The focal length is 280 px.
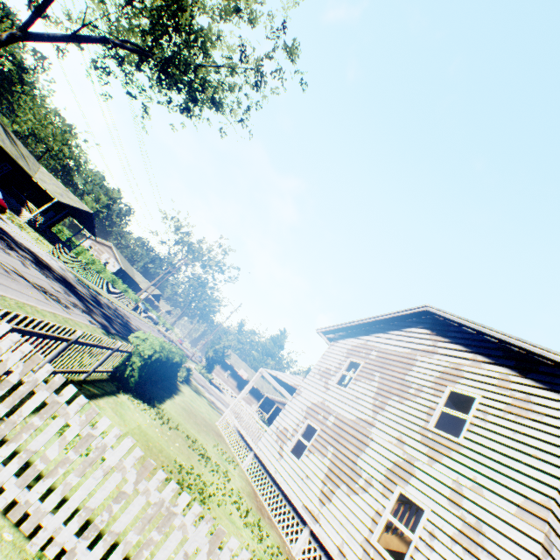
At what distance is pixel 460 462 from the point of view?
759 cm

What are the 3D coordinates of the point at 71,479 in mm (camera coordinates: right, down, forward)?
(-2393, 2283, 3211)

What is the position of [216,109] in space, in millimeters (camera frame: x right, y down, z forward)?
(-4906, -13163, 21656)

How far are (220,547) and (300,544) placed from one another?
14.8ft

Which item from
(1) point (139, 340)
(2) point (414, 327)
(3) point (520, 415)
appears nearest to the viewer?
(3) point (520, 415)

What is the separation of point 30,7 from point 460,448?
28.1m

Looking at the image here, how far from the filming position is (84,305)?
17.4 m

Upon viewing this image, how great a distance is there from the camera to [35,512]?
3068 millimetres

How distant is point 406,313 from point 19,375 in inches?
510

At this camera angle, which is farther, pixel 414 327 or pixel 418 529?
pixel 414 327

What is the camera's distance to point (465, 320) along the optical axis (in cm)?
1026

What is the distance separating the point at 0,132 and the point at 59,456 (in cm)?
4297

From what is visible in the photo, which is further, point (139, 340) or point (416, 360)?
point (416, 360)

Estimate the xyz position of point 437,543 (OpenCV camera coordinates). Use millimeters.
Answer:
(3772, 6301, 6688)

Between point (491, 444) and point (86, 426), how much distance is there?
931cm

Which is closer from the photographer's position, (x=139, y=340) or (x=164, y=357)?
(x=139, y=340)

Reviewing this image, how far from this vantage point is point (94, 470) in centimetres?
487

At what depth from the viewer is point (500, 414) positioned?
780 cm

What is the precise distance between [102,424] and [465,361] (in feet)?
35.0

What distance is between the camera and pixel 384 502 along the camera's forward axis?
8.09 metres

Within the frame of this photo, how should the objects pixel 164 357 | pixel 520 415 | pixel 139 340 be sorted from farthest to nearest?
pixel 164 357, pixel 139 340, pixel 520 415

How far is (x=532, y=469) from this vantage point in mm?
6555

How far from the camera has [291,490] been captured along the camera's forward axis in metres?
10.5
